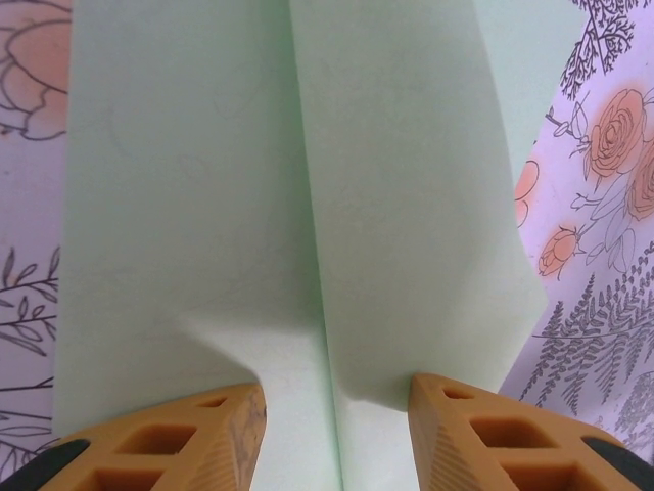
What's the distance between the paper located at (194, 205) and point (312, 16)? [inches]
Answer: approx. 1.4 inches
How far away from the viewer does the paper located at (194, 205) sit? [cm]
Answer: approx. 6.8 centimetres
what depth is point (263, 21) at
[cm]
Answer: approx. 6.2 centimetres
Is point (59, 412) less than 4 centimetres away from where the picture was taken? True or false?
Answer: false
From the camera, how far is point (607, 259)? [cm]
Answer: approx. 15.4 centimetres
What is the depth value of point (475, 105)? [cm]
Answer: approx. 8.8 centimetres
